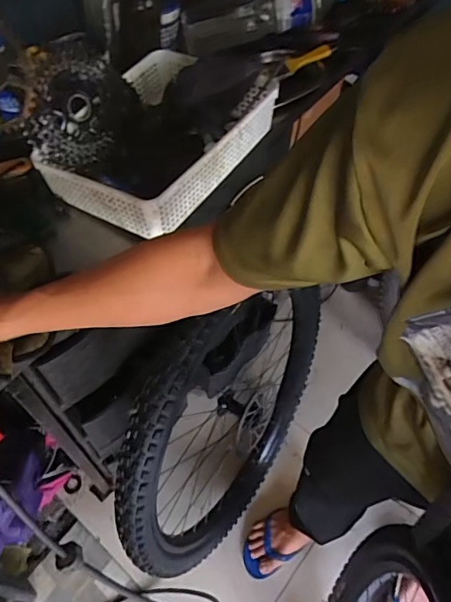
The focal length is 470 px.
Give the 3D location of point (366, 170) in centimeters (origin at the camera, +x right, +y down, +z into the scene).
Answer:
(7.1, -6.8, 25.3)

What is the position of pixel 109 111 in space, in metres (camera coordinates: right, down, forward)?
(-0.193, -0.314, 0.745)

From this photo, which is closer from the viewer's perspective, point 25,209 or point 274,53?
point 25,209

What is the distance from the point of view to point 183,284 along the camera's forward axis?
0.441 m

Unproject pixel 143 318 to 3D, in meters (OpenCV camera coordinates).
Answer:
(-0.085, 0.017, 0.469)

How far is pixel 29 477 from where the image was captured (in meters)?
1.070

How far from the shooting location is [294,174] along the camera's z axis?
313mm

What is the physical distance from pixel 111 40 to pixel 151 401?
0.663 meters

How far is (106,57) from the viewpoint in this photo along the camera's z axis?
744mm

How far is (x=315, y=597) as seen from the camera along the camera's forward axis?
1.207 m

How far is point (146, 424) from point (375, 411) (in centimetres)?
33.3

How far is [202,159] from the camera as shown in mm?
633

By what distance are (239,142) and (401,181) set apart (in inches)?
19.77

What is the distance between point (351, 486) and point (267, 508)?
0.569m

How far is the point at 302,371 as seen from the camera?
1312mm

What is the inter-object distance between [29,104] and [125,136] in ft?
0.818

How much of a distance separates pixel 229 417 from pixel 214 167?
62.3 centimetres

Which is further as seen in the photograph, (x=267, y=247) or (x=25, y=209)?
(x=25, y=209)

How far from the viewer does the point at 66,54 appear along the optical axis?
27.03 inches

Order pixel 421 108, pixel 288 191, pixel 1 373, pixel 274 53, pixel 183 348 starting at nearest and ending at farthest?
pixel 421 108 < pixel 288 191 < pixel 1 373 < pixel 183 348 < pixel 274 53

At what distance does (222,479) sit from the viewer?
121.7cm

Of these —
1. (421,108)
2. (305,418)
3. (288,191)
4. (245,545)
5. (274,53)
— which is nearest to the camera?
(421,108)

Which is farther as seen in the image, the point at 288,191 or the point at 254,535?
the point at 254,535
